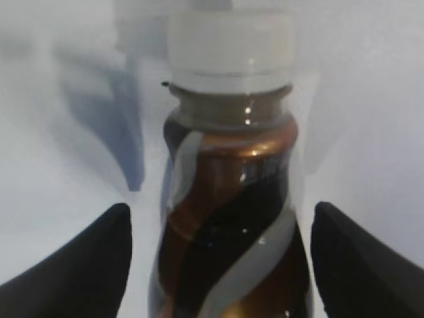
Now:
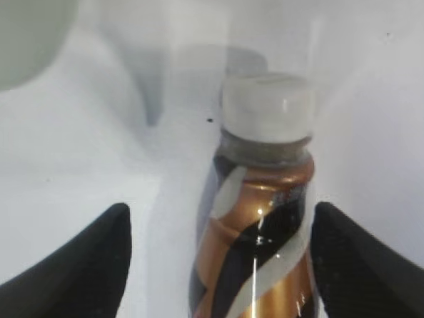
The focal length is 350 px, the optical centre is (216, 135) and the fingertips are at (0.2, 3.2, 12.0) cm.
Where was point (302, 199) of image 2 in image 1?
[282, 173]
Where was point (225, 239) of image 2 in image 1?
[185, 233]
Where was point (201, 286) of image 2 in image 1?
[160, 294]
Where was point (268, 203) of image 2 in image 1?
[237, 181]
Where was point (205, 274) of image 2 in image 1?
[164, 278]
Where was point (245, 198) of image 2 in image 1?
[206, 176]
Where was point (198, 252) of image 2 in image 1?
[156, 252]
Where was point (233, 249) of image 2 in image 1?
[196, 245]
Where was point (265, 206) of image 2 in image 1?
[233, 186]
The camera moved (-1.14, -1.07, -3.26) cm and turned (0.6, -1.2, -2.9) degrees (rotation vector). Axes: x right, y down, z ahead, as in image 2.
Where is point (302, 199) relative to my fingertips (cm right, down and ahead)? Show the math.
Same point in image 1: (282, 173)
Lens distortion: small
Without the rotation = (282, 173) rotated by (-0.6, 1.2, 2.9) degrees = (288, 180)
Shift in y = 180 − 199 = -19 px
Pixels from centre = 180 − 135 = 45 px
Depth = (focal length × move down − pixels from centre × move ahead) ÷ shift = (350 × (-1.07) − 45 × (-3.26)) ÷ (-19) = (-374.5 − (-146.7)) ÷ (-19) = -227.8 ÷ (-19) = 12.0 cm
Right of the camera = (x − centre x) × depth ÷ focal length = (302 − 216) × 12.0 ÷ 350 = 2.9 cm
Down from the camera = (y − centre y) × depth ÷ focal length = (199 − 135) × 12.0 ÷ 350 = 2.2 cm
Offset = (right, down, depth) − fingertips = (2.9, 2.2, 12.0) − (0.2, 3.2, 12.0) = (2.7, -1.0, 0.0) cm
Is that point where the fingertips would close? maybe
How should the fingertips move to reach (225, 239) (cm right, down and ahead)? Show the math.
Same point in image 1: (185, 233)
Lens distortion: small
Without the rotation = (185, 233) rotated by (-0.6, 1.2, 2.9) degrees = (187, 235)
Shift in x = 187 − 225 = -38 px
Pixels from centre = 187 − 216 = -29 px
Depth = (focal length × move right − pixels from centre × move ahead) ÷ shift = (350 × (-1.14) − (-29) × (-3.26)) ÷ (-38) = (-399 − 94.54) ÷ (-38) = -493.54 ÷ (-38) = 13.0 cm
Right of the camera = (x − centre x) × depth ÷ focal length = (225 − 216) × 13.0 ÷ 350 = 0.3 cm
Down from the camera = (y − centre y) × depth ÷ focal length = (239 − 135) × 13.0 ÷ 350 = 3.9 cm
Offset = (right, down, depth) − fingertips = (0.3, 3.9, 13.0) − (0.2, 3.2, 12.0) = (0.1, 0.7, 1.0) cm
Is that point where the fingertips would close? maybe
